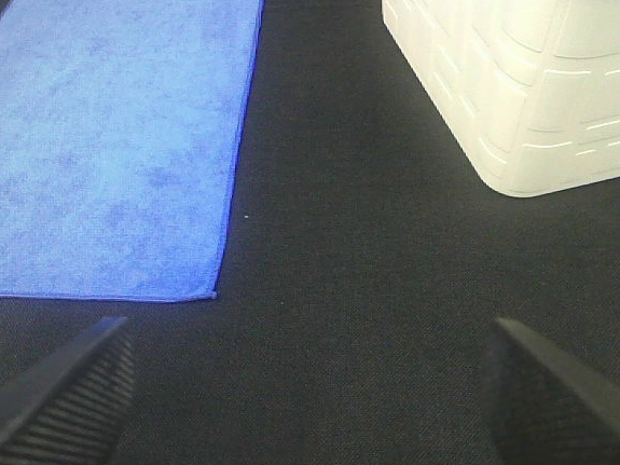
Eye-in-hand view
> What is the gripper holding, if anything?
The gripper isn't holding anything.
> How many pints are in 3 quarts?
6 pints
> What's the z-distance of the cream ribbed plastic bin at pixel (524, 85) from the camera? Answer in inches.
12.8 inches
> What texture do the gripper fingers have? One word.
Ribbed
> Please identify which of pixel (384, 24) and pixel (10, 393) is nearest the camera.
pixel (10, 393)
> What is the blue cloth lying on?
A black fabric surface
